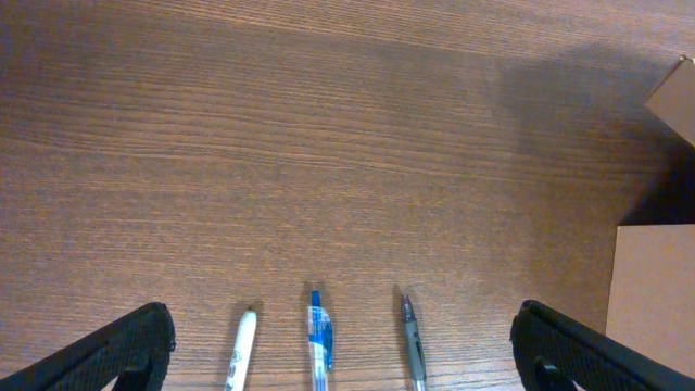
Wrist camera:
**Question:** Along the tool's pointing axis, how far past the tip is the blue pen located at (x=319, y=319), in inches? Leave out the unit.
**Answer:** 4.1

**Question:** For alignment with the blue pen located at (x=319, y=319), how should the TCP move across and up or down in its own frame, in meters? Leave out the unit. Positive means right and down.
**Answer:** -0.019, 0.106

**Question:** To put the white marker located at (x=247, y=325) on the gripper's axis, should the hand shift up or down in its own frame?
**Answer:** down

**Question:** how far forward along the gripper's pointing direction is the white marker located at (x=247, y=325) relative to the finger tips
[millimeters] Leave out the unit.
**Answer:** 99

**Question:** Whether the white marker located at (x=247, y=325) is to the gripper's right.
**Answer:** no

